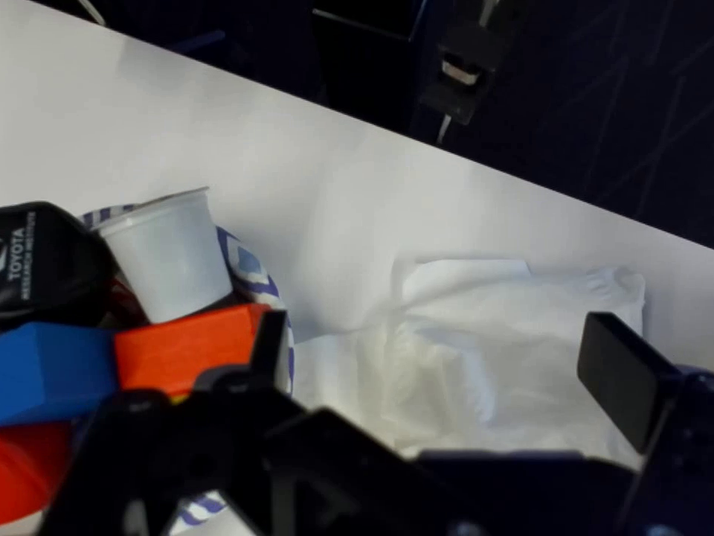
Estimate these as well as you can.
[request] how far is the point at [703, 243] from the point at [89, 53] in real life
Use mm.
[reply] About 1111 mm, straight-line.
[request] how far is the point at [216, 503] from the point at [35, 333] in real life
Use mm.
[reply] About 104 mm, straight-line.
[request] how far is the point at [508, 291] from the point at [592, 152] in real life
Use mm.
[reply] About 932 mm, straight-line.
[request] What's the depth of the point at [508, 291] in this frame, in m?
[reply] Maybe 0.270 m.
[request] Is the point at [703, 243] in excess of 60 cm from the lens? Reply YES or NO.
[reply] YES.
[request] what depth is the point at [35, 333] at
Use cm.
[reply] Estimated at 18.9 cm.
